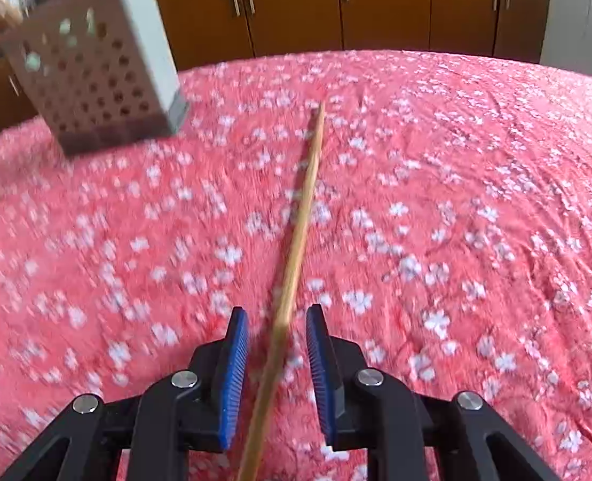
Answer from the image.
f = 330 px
camera-to-surface at (497, 343) distance - 123 millimeters
measured depth of the surface at (150, 16) - 188 millimeters
3D dist the surface at (95, 198) to the surface at (497, 343) - 266 millimeters
the surface at (376, 225) distance from the surface at (150, 16) - 219 millimeters
distance between the surface at (498, 260) and the surface at (468, 268) - 20 millimeters
closer to camera (the surface at (468, 268) vs the surface at (95, 198)) - the surface at (468, 268)
the surface at (498, 260) z-depth - 150 millimeters
camera range to the surface at (376, 225) - 172 millimeters
